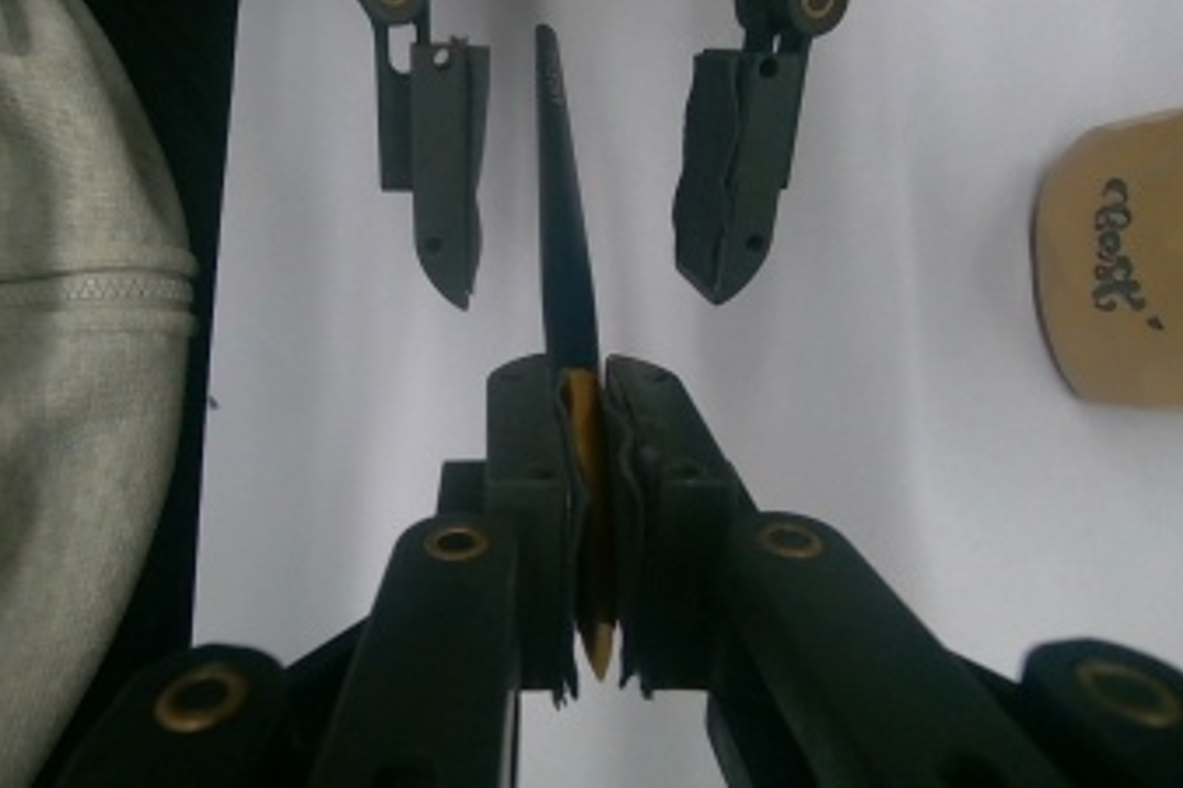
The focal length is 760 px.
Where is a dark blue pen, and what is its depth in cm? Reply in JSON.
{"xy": [565, 246], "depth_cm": 13.3}
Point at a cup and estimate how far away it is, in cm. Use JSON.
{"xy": [1156, 253], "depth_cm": 17.3}
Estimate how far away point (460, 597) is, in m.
0.065
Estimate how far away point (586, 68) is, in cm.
22.0
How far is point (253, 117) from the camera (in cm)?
21.4
